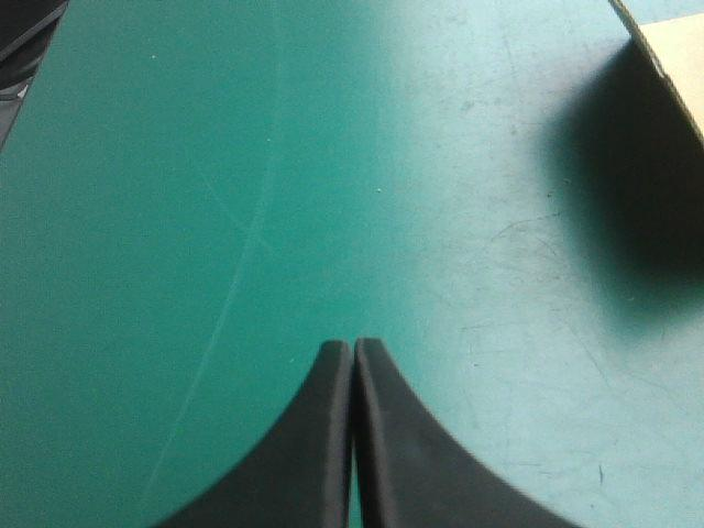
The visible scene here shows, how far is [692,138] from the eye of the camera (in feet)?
1.004

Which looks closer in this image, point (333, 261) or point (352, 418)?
point (352, 418)

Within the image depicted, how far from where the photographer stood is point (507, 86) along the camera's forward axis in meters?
0.348

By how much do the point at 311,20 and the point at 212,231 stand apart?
7.57 inches

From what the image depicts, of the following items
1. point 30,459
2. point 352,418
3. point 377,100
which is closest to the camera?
point 352,418

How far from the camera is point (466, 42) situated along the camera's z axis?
375 mm

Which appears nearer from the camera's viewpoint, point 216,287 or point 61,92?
point 216,287

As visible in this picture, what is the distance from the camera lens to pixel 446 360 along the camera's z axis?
26.0 cm

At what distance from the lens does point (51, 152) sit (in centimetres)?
37.8

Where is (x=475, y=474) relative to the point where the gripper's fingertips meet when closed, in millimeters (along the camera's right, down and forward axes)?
(15, -1, -51)

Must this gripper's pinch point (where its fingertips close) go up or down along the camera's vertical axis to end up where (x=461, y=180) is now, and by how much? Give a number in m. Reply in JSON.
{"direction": "up", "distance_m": 0.064}

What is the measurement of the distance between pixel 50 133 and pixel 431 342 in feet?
1.004

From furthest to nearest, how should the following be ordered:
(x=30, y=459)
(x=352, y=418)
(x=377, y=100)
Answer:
(x=377, y=100) → (x=30, y=459) → (x=352, y=418)

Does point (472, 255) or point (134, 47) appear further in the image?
point (134, 47)

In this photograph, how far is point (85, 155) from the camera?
371 mm

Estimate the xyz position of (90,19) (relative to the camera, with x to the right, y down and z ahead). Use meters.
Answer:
(-0.213, -0.181, 0.457)

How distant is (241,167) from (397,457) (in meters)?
0.291

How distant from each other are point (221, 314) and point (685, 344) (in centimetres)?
22.4

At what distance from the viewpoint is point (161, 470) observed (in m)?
0.253

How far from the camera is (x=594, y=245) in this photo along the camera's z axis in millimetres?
281

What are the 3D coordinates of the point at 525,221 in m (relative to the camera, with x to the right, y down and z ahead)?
(0.096, -0.008, 0.294)

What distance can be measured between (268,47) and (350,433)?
0.356 m

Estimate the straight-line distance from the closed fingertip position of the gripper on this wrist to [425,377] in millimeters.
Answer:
146

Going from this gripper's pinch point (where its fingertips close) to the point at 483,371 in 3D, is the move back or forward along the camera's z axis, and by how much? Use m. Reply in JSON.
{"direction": "forward", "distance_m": 0.135}

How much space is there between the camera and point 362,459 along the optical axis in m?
0.095

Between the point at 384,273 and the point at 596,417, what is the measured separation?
118 mm

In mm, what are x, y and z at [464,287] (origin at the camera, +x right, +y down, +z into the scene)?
(60, 26, 279)
